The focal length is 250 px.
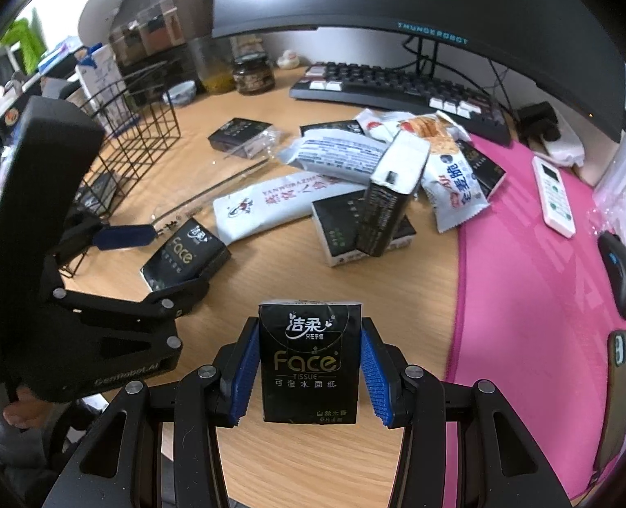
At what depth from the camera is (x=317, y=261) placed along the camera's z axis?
0.18 meters

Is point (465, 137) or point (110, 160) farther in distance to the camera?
point (110, 160)

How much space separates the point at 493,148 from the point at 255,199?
0.939ft

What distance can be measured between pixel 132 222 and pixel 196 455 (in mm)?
253

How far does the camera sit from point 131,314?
9.5 cm

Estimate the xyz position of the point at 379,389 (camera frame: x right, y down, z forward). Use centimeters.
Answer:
(2.3, 4.5, 7.4)

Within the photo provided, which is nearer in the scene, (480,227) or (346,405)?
(346,405)

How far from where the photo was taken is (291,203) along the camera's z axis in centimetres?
19.3

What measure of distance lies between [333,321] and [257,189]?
140 mm

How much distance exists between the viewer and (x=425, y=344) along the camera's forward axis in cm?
14.1

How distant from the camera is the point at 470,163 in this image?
0.617 ft

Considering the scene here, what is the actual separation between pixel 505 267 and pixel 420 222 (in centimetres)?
8.2

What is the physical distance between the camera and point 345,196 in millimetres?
179

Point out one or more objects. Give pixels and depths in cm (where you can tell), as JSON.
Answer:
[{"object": "keyboard", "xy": [397, 91], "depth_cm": 26.9}, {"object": "pink mat", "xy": [531, 250]}]

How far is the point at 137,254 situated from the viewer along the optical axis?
0.636 feet

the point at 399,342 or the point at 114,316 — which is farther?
the point at 399,342

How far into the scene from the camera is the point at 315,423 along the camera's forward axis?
96 millimetres

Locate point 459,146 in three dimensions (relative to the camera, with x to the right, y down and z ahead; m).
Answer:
(0.144, -0.107, 0.202)
